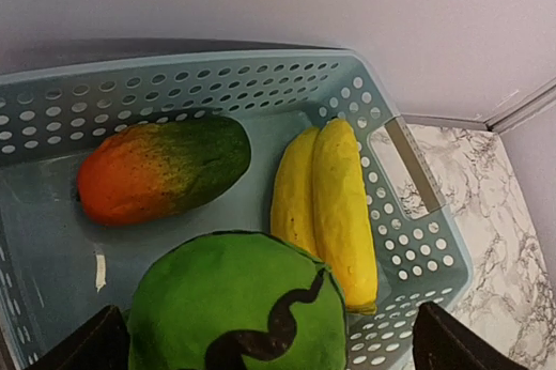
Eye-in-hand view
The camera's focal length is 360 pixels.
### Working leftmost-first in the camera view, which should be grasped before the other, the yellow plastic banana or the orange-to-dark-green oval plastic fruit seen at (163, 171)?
the orange-to-dark-green oval plastic fruit

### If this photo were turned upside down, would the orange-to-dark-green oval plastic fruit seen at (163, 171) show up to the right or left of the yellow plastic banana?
right

